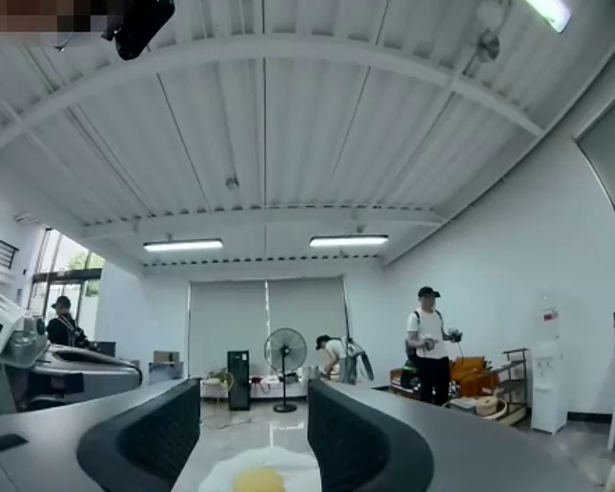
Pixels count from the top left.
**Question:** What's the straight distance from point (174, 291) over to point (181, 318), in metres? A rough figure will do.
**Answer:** 0.62

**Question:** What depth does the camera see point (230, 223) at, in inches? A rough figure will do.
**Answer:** 98

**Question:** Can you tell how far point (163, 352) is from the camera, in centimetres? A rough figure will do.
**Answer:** 301

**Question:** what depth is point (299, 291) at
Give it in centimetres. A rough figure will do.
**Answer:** 431

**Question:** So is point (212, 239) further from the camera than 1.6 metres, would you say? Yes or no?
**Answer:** yes

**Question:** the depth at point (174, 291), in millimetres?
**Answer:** 3661

